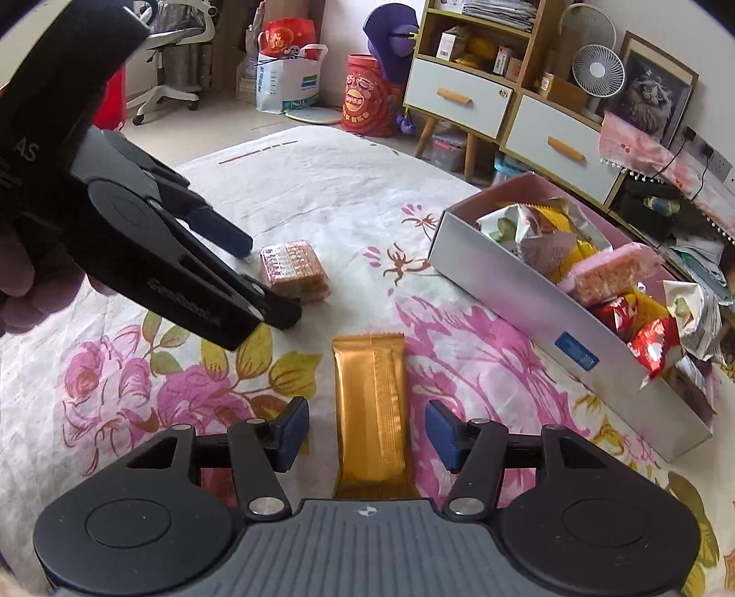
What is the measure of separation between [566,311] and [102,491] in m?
0.226

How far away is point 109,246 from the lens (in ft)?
0.253

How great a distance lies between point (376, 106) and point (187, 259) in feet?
4.548

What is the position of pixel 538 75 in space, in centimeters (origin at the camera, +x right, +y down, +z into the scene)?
(53.7, -79.5, 77.0)

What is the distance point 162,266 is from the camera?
91mm

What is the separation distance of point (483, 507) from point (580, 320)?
16.7 cm

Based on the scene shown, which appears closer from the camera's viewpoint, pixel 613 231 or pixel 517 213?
pixel 517 213

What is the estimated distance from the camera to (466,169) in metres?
1.098

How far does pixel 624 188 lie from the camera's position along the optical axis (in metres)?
0.731

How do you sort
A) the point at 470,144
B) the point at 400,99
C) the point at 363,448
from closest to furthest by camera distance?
the point at 363,448
the point at 470,144
the point at 400,99

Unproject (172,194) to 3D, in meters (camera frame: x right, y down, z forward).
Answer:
(-0.118, -0.078, 0.169)

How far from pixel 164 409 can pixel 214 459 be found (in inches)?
3.65

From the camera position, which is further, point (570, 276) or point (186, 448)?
point (570, 276)

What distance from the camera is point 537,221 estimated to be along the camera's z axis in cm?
19.6

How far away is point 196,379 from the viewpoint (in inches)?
6.55

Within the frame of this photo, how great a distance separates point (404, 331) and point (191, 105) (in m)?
1.975

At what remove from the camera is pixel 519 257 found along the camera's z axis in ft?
0.638

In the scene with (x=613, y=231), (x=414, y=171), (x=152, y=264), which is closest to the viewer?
(x=152, y=264)

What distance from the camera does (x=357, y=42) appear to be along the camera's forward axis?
1.205m

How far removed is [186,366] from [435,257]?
181mm

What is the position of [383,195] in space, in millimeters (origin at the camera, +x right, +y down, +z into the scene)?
(14, -127, 320)

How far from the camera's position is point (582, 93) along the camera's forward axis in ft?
2.261
